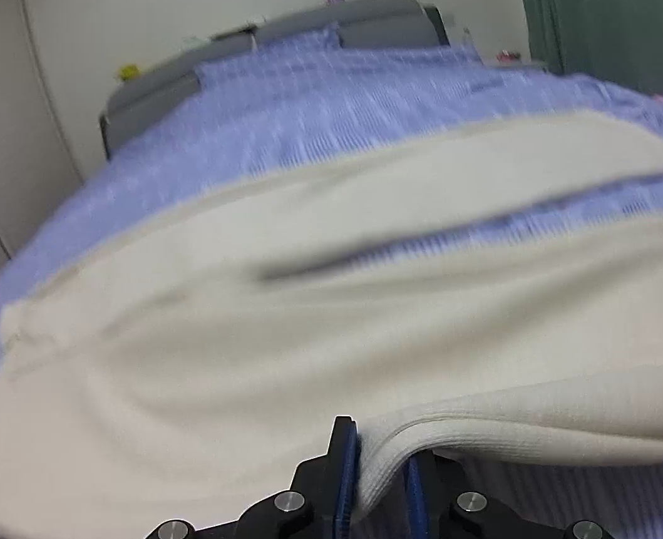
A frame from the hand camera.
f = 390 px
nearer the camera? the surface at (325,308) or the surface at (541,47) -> Out of the surface at (325,308) and the surface at (541,47), closest to the camera is the surface at (325,308).
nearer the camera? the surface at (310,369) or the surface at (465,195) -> Out of the surface at (310,369) and the surface at (465,195), closest to the camera is the surface at (310,369).
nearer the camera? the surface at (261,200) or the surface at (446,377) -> Out of the surface at (261,200) and the surface at (446,377), closest to the camera is the surface at (446,377).
